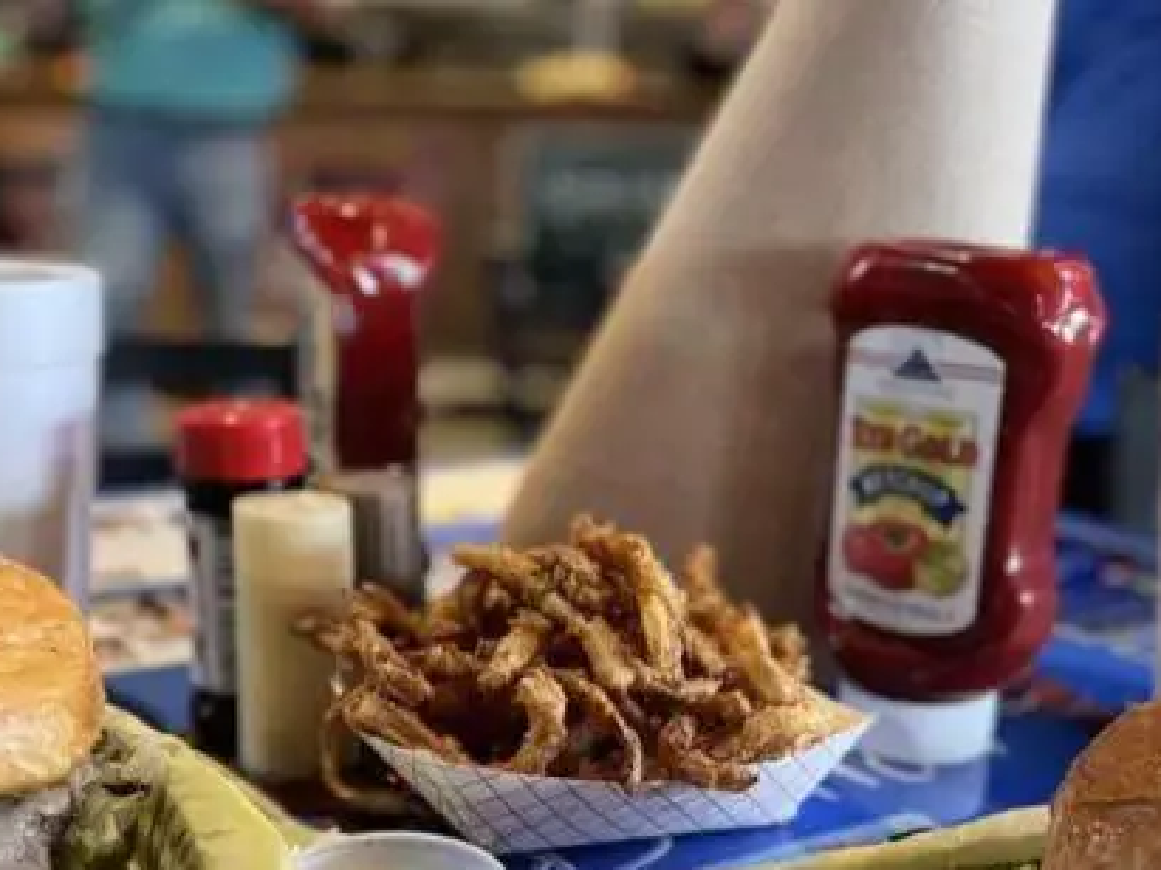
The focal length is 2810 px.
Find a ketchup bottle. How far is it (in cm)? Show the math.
Pixel: (950, 478)
Edges: (916, 761), (978, 247)
Apparent size = sqrt((978 - 916)^2 + (761 - 247)^2) = 518 px
Physical size ≈ 16.4 cm
Distance from the camera = focal length * physical size / apparent size = 2810 * 16.4 / 518 = 89.0 cm
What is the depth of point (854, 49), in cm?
93.2
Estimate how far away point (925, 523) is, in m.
0.89
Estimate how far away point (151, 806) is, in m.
0.74
